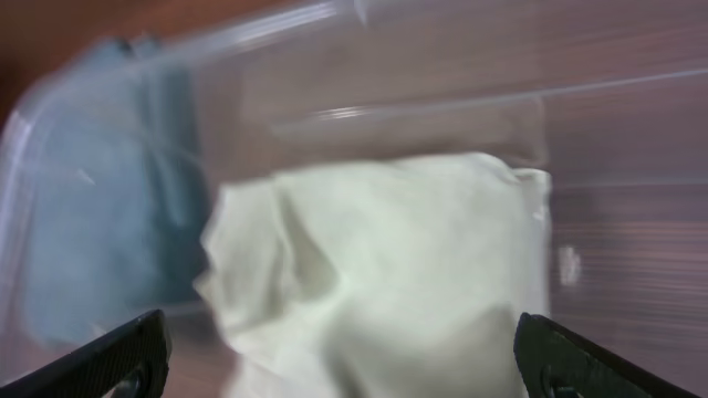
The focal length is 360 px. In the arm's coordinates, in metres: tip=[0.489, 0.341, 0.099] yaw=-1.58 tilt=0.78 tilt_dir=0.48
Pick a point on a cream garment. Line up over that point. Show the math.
Cream garment: pixel (370, 285)
Spot straight below the gripper: (397, 318)
Gap right in the picture ~ -0.010 m
Gap up in the picture ~ 0.011 m
Picture right, in the arm's axes = (cos(yaw), sin(yaw)) = (cos(-1.58), sin(-1.58)) = (-0.009, -1.000)
Picture up, in the arm's axes = (-sin(yaw), cos(yaw)) = (1.000, -0.009)
Move = gap right * picture right + gap up * picture up = -0.010 * (-0.009, -1.000) + 0.011 * (1.000, -0.009) = (0.011, 0.010) m
Goal = tip + move = (0.489, 0.341) + (0.011, 0.010) = (0.500, 0.351) m
Length of the move = sqrt(0.011**2 + 0.010**2) = 0.015 m
Lined up to begin with (within 0.02 m)? 0.015 < 0.02, so yes
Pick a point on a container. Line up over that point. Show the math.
Container: pixel (556, 84)
Spot straight below the gripper: (397, 318)
Gap right in the picture ~ 0.068 m
Gap up in the picture ~ 0.113 m
Picture right, in the arm's axes = (cos(yaw), sin(yaw)) = (cos(-1.58), sin(-1.58)) = (-0.009, -1.000)
Picture up, in the arm's axes = (-sin(yaw), cos(yaw)) = (1.000, -0.009)
Move = gap right * picture right + gap up * picture up = 0.068 * (-0.009, -1.000) + 0.113 * (1.000, -0.009) = (0.112, -0.069) m
Goal = tip + move = (0.489, 0.341) + (0.112, -0.069) = (0.601, 0.272) m
Length of the move = sqrt(0.112**2 + (-0.069)**2) = 0.132 m
Lined up to begin with (within 0.02 m)? 0.132 >= 0.02, so no
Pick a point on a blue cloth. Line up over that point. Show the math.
Blue cloth: pixel (114, 260)
Spot straight below the gripper: (397, 318)
Gap right in the picture ~ -0.214 m
Gap up in the picture ~ 0.026 m
Picture right, in the arm's axes = (cos(yaw), sin(yaw)) = (cos(-1.58), sin(-1.58)) = (-0.009, -1.000)
Picture up, in the arm's axes = (-sin(yaw), cos(yaw)) = (1.000, -0.009)
Move = gap right * picture right + gap up * picture up = -0.214 * (-0.009, -1.000) + 0.026 * (1.000, -0.009) = (0.028, 0.214) m
Goal = tip + move = (0.489, 0.341) + (0.028, 0.214) = (0.517, 0.555) m
Length of the move = sqrt(0.028**2 + 0.214**2) = 0.216 m
Lined up to begin with (within 0.02 m)? 0.216 >= 0.02, so no
